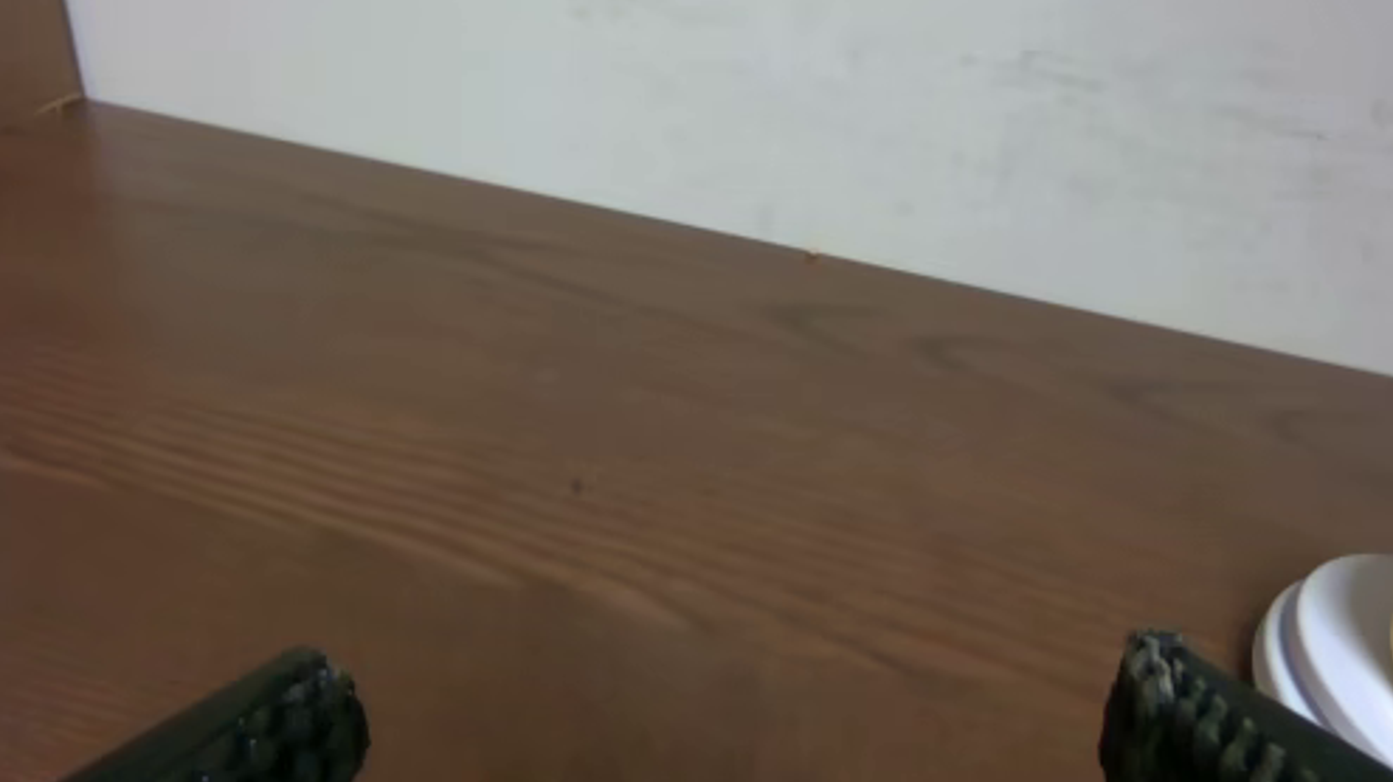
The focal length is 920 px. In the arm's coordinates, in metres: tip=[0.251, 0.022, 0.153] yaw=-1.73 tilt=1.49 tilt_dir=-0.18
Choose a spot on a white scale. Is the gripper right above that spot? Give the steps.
White scale: pixel (1324, 662)
Where the gripper would land: below the image
Gap right in the image ≈ 0.226 m
Gap up in the image ≈ 0.151 m
Image right, in the arm's axes = (cos(yaw), sin(yaw)) = (cos(-1.73), sin(-1.73)) = (-0.159, -0.987)
Image up, in the arm's axes = (-sin(yaw), cos(yaw)) = (0.987, -0.159)
Move = gap right × image right + gap up × image up = 0.226 × (-0.159, -0.987) + 0.151 × (0.987, -0.159) = (0.113, -0.247) m
Goal = tip + move = (0.251, 0.022) + (0.113, -0.247) = (0.364, -0.225) m
Distance to move = √(0.113² + (-0.247)²) = 0.272 m
Lined up (within 0.02 m)? 0.272 ≥ 0.02, so no
